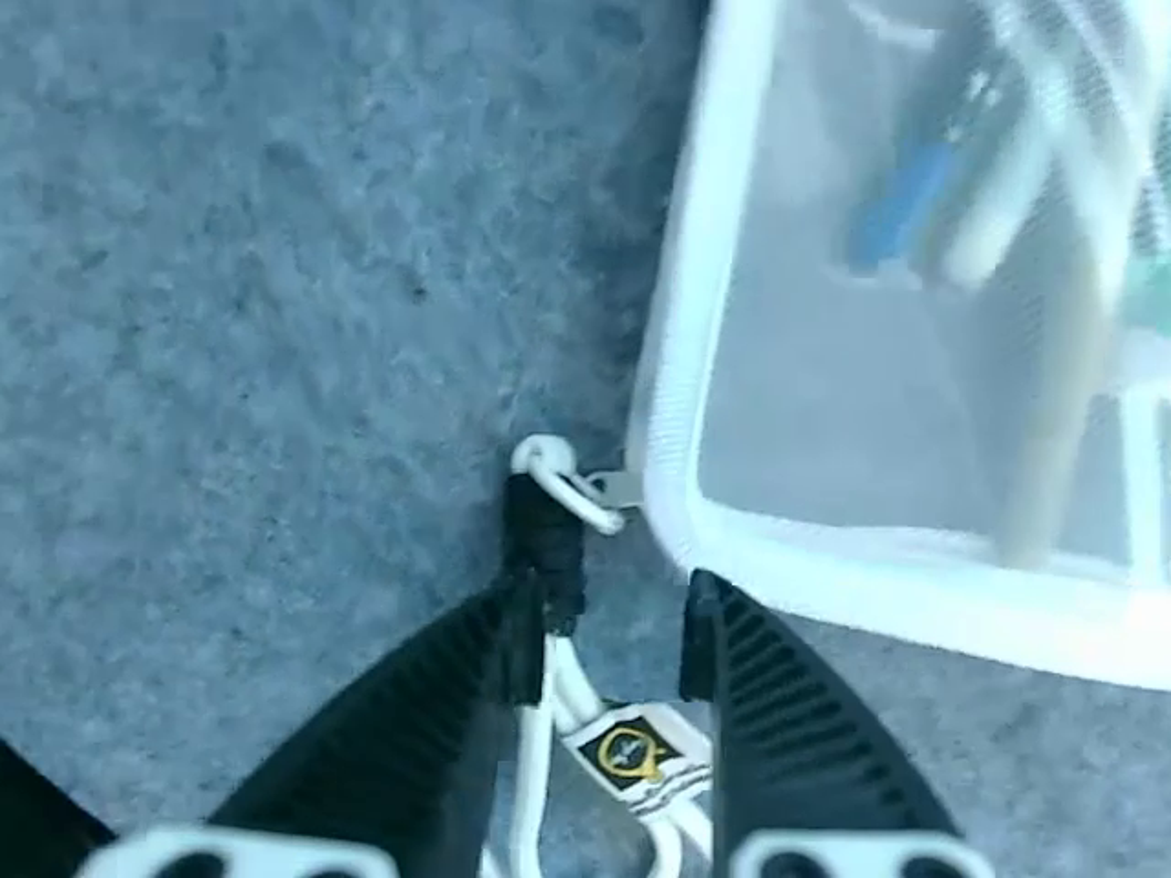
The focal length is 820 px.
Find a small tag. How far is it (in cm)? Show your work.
Position in the image: (641, 750)
Edge pixels: (608, 791), (680, 713)
Apparent size = sqrt((680 - 608)^2 + (791 - 713)^2) = 106 px
Actual size ≈ 2.2 cm
Distance from the camera = focal length * actual size / apparent size = 820 * 2.2 / 106 = 17.0 cm
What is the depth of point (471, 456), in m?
0.172
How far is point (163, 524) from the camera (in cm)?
16.9
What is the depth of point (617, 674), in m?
0.181
